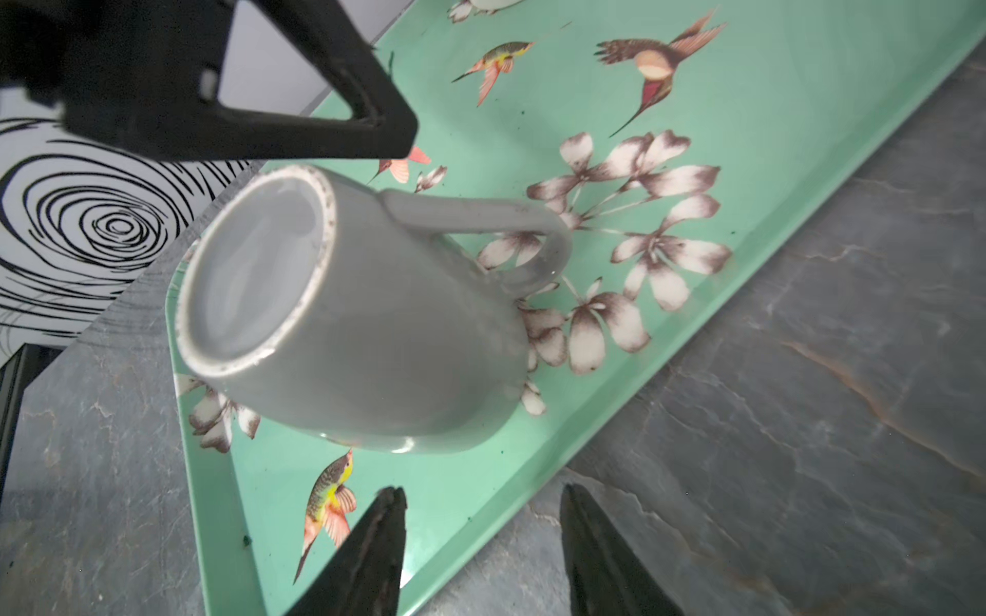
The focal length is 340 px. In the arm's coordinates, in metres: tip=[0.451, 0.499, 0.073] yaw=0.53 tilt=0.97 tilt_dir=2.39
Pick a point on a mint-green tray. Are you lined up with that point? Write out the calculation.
Mint-green tray: pixel (773, 96)
Going straight down, the gripper lands at: (524, 496)
Gap right in the image ~ 0.123 m
Gap up in the image ~ 0.147 m
Image right, in the arm's axes = (cos(yaw), sin(yaw)) = (cos(0.53), sin(0.53)) = (0.863, 0.506)
Image up, in the arm's axes = (-sin(yaw), cos(yaw)) = (-0.506, 0.863)
Move = gap right * image right + gap up * image up = 0.123 * (0.863, 0.506) + 0.147 * (-0.506, 0.863) = (0.032, 0.189) m
Goal = tip + move = (0.451, 0.499) + (0.032, 0.189) = (0.483, 0.688) m
Length of the move = sqrt(0.032**2 + 0.189**2) = 0.192 m
Lined up (within 0.02 m)? 0.192 >= 0.02, so no
